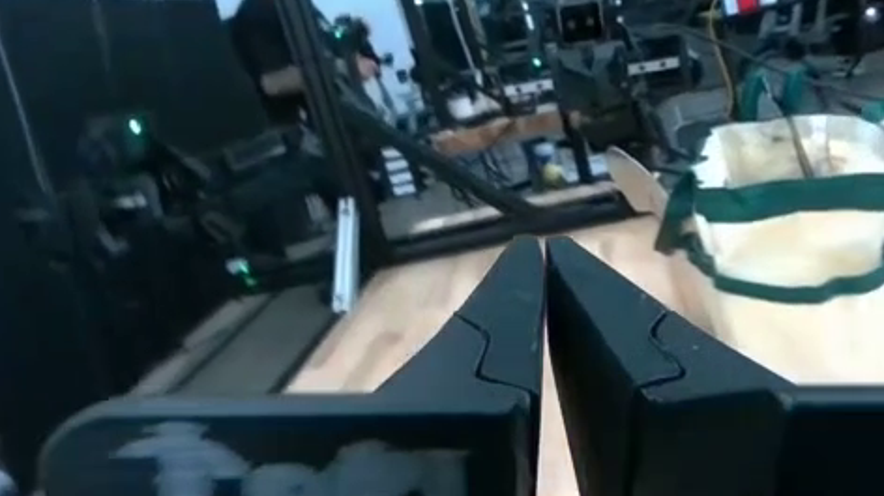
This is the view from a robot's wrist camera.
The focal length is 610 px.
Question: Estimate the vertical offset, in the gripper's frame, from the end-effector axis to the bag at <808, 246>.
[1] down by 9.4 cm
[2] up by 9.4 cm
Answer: [1]

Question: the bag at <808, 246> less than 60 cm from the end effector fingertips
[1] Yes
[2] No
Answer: [1]

